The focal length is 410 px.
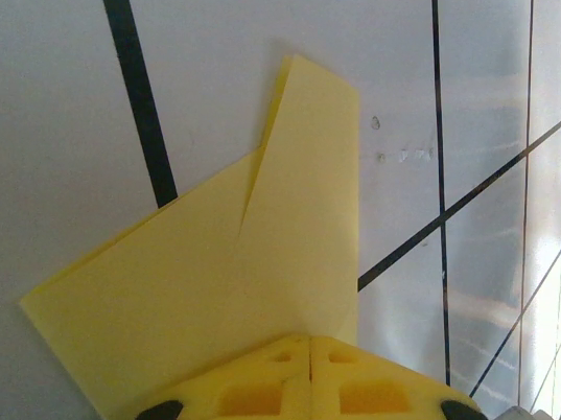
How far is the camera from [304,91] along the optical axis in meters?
0.089

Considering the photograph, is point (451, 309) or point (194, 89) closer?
point (194, 89)

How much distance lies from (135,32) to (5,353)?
4.8 centimetres

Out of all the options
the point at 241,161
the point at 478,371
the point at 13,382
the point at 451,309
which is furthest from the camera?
the point at 478,371

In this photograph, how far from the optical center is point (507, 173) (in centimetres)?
19.0

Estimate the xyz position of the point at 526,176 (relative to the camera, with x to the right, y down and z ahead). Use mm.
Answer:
(130, -18, 212)

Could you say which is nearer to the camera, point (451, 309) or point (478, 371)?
point (451, 309)

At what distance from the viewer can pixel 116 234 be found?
0.212 feet

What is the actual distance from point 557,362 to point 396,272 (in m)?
0.318

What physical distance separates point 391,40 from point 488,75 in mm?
73

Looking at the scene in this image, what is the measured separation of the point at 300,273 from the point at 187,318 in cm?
2.9

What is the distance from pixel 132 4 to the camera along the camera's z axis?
0.202ft

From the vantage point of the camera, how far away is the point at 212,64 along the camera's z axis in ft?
0.237

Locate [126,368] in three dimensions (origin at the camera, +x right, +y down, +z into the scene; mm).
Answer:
(-25, 26, 68)

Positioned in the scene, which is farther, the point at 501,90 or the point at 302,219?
the point at 501,90

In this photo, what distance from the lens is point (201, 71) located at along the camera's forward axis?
71 millimetres

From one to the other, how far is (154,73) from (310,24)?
0.039 meters

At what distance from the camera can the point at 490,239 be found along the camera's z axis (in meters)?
0.184

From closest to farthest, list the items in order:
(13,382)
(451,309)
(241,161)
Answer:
(13,382), (241,161), (451,309)

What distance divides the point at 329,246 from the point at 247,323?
28 millimetres

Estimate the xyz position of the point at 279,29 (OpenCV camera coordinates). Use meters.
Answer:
(0.000, -0.036, 0.082)

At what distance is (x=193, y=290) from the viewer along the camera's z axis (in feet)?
0.246

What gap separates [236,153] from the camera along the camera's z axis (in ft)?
0.258
